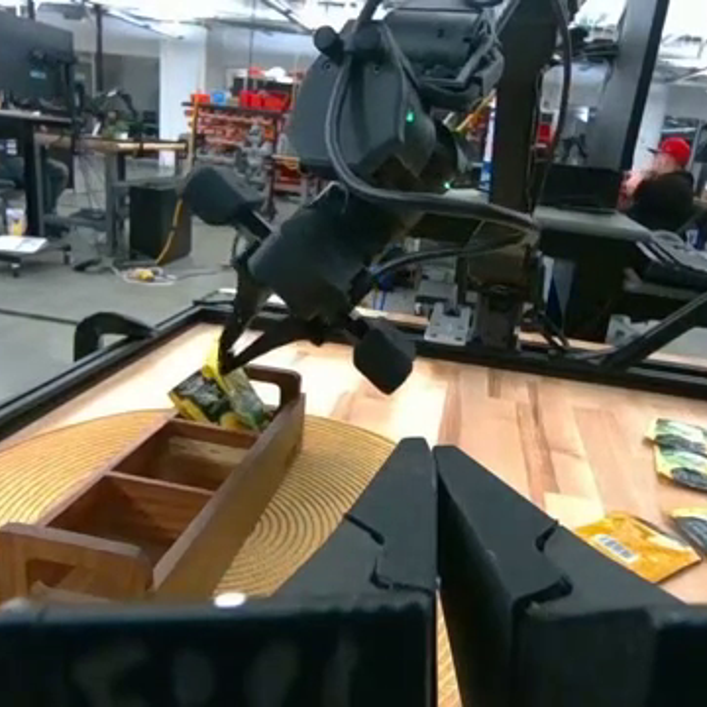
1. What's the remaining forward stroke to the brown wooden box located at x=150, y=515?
0.21 meters.
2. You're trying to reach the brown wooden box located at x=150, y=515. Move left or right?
Left.
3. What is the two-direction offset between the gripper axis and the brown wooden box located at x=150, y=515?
0.14 meters to the left; 0.15 meters down.
